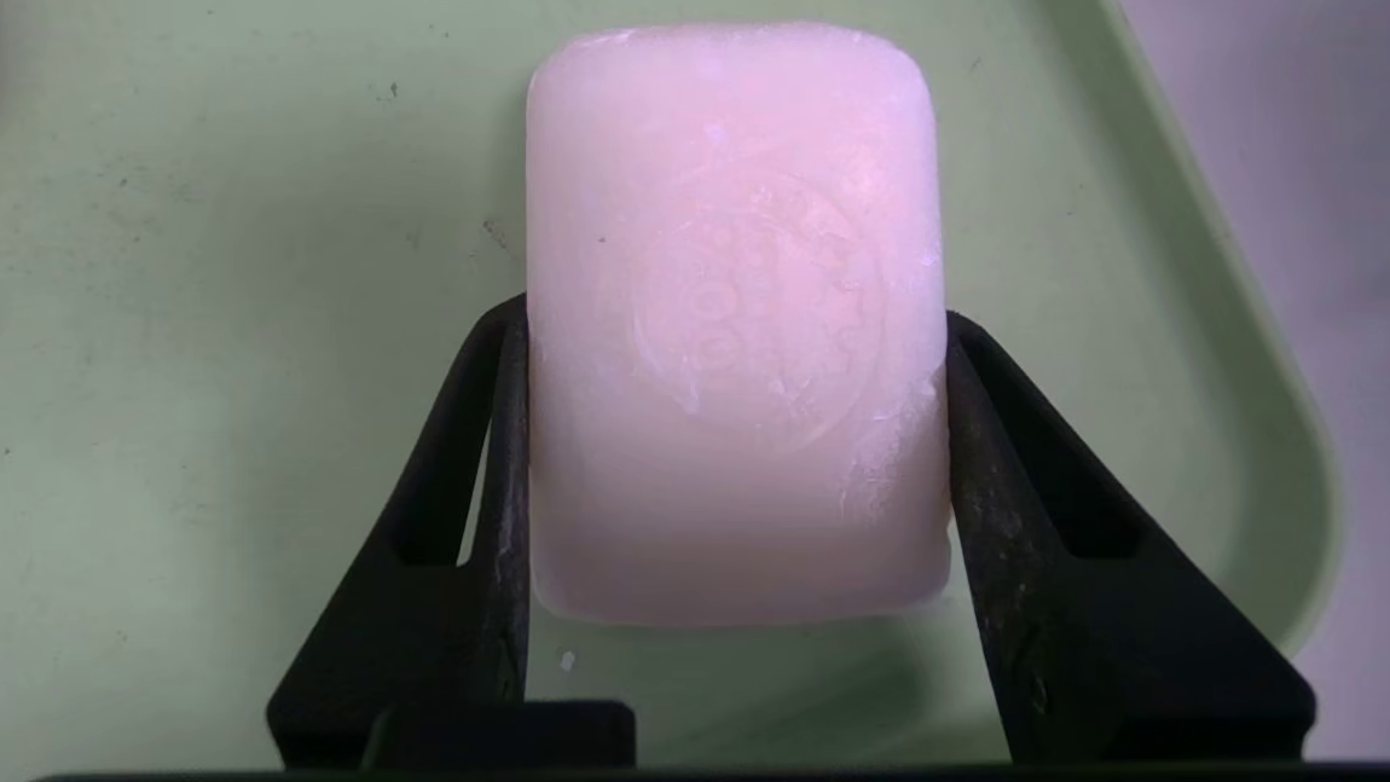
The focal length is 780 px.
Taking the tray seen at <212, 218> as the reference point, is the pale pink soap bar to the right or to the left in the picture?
right

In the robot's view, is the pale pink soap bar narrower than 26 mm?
no

